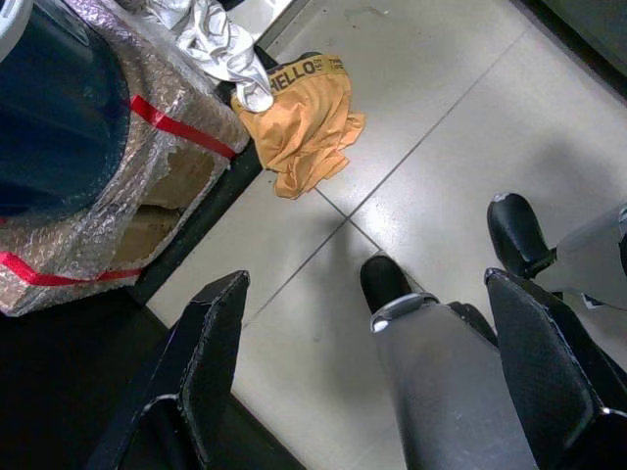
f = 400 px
### How far does the camera sit from the bubble-wrapped box at pixel (148,166)? Not visible? Then just say "N/A".
Roughly 414 mm.

### Say the depth of point (143,394).
67 mm.

### 180 mm — is point (58,197) closer than that to the camera? Return a boolean.
false

### At which pixel can you see an orange garment, and how far away, in mm? Not visible? Then just say "N/A".
(299,123), 575 mm

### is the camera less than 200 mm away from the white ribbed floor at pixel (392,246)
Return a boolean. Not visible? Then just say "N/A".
N/A

### Give me the depth of the tiled floor at pixel (431,148). Not visible? Then just say "N/A".
Looks like 618 mm.

